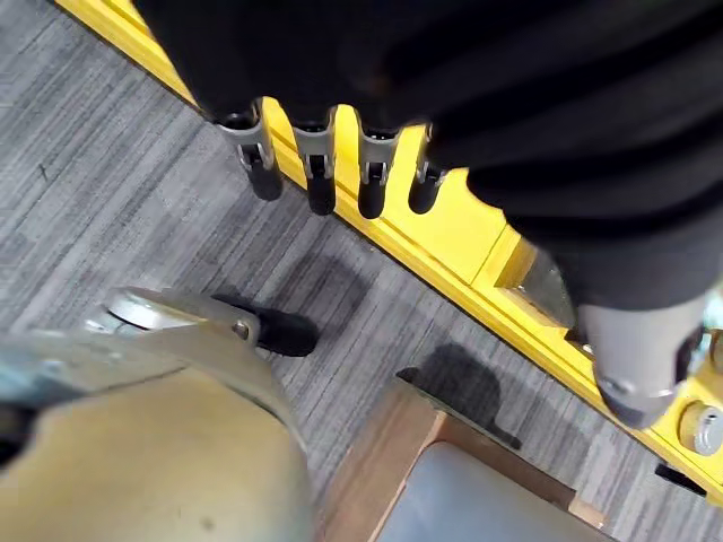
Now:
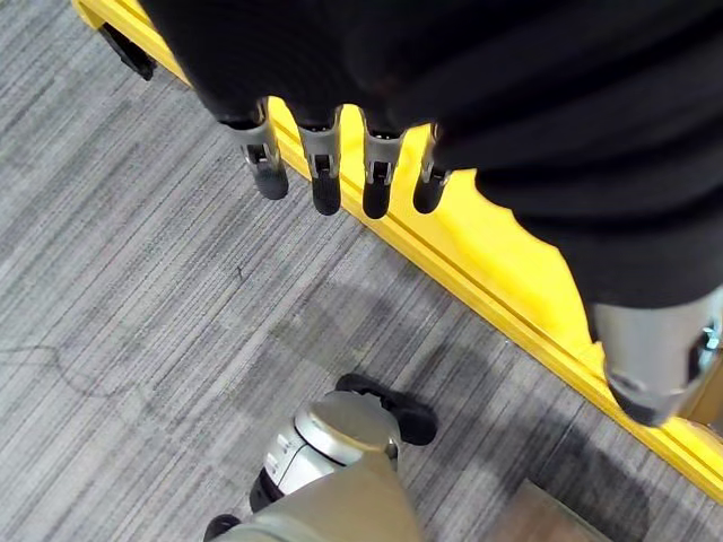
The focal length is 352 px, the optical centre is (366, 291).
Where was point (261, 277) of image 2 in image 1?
[73, 178]
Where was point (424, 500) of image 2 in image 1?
[296, 407]
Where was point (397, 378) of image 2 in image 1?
[259, 291]
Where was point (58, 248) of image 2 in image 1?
out of view
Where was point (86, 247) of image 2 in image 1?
out of view
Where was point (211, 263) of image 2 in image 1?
[2, 162]
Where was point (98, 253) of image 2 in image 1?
out of view
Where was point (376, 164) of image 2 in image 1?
on the gripper
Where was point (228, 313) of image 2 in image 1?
[34, 223]
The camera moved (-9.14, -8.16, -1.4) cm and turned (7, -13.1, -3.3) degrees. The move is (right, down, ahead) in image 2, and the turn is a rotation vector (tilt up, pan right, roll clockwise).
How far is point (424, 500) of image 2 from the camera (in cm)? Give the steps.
Same point in image 1: (296, 407)
Lens distortion: small
Without the rotation = (296, 407) rotated by (-7, 13.1, 3.3) degrees = (368, 452)
Shift in x = 368 - 424 = -56 px
Pixels from centre = 368 - 366 = 2 px
Depth = (focal length · move right - pixels from centre · move ahead) / shift = (352 · (-9.14) - 2 · (-1.4)) / (-56) = (-3217.28 - (-2.8)) / (-56) = -3214.48 / (-56) = 57.4 cm
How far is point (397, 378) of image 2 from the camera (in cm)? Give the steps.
Same point in image 1: (259, 291)
Lens distortion: small
Without the rotation = (259, 291) rotated by (-7, 13.1, 3.3) degrees = (341, 330)
Shift in x = 341 - 397 = -56 px
Pixels from centre = 341 - 366 = -25 px
Depth = (focal length · move right - pixels from centre · move ahead) / shift = (352 · (-9.14) - (-25) · (-1.4)) / (-56) = (-3217.28 - 35) / (-56) = -3252.28 / (-56) = 58.1 cm
